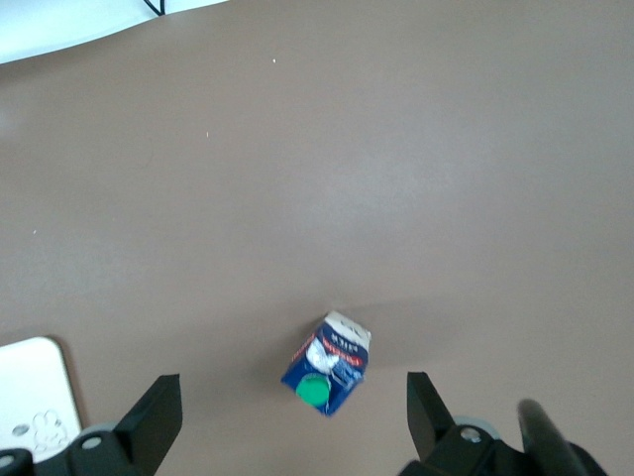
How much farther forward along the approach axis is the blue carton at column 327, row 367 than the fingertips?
0.233 meters
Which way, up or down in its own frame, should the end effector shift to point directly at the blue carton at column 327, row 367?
down
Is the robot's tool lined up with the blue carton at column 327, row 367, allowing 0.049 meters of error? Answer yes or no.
no
